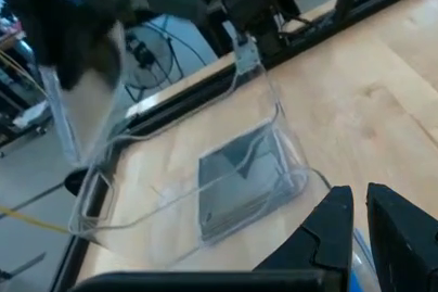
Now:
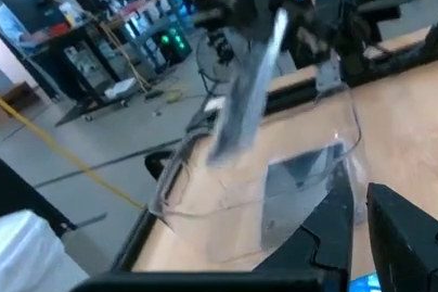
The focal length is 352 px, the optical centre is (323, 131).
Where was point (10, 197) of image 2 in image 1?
out of view
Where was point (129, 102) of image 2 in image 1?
[46, 128]
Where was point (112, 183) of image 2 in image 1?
[44, 219]
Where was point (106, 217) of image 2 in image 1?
[45, 257]
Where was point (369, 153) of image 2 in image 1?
[296, 127]
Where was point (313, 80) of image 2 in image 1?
[234, 67]
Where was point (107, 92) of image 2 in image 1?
[17, 122]
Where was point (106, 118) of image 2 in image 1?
[22, 151]
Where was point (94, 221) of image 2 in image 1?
[32, 265]
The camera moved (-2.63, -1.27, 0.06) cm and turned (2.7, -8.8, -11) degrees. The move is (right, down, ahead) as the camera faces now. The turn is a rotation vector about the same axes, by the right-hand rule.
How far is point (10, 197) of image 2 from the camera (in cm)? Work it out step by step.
Same point in image 1: out of view, so can't triangulate
Estimated depth ≈ 183.2 cm
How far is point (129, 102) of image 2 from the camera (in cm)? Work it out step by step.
Same point in image 1: (46, 128)
Lens distortion: small
Without the rotation = (46, 128) rotated by (-2.7, 8.8, 11) degrees = (128, 101)
Shift in x = 128 - 129 = -1 px, too small to triangulate
Estimated depth ≈ 401.6 cm
